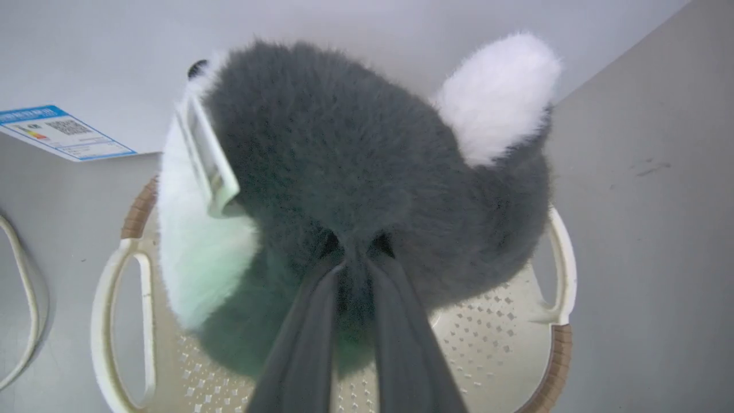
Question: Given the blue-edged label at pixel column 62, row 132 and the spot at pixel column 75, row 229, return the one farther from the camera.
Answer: the spot at pixel column 75, row 229

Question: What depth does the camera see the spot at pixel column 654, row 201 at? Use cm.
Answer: 39.7 centimeters

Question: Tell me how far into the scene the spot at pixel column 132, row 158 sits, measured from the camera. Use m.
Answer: 0.356 meters

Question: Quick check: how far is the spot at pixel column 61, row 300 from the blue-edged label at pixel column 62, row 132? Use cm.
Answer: 20.6 centimeters

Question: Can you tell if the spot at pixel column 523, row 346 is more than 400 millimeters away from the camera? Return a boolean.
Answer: false

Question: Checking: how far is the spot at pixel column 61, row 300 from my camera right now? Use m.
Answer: 0.318 meters

